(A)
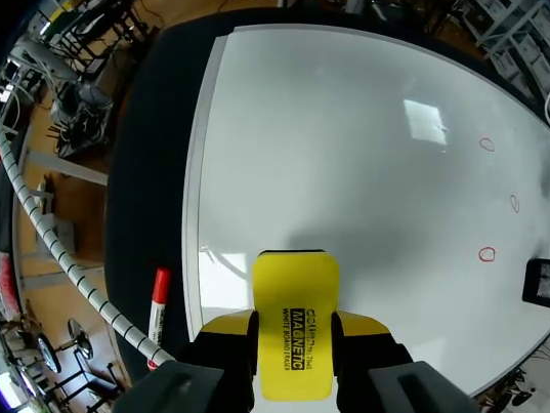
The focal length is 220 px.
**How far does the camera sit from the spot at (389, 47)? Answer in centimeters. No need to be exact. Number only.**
21

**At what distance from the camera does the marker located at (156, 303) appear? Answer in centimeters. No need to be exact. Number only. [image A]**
19

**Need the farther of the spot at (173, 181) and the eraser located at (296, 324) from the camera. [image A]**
spot at (173, 181)

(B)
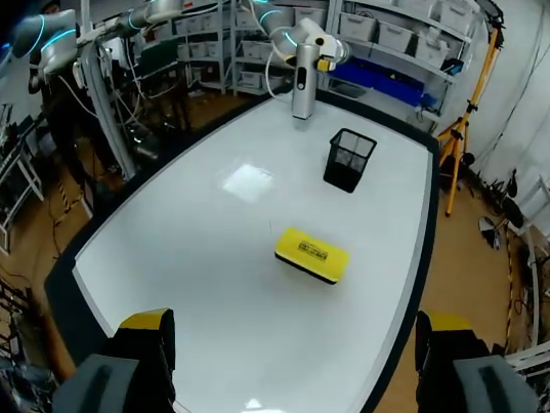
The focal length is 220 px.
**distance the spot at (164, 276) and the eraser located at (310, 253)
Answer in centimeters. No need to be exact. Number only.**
24

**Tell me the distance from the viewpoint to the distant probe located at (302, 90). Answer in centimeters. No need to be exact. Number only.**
43

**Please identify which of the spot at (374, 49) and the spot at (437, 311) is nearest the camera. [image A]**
spot at (437, 311)

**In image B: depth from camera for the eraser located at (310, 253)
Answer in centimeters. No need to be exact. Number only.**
31

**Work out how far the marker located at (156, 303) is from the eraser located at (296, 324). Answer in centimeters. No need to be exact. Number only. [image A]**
17

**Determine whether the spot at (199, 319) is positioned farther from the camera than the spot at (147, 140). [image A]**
no

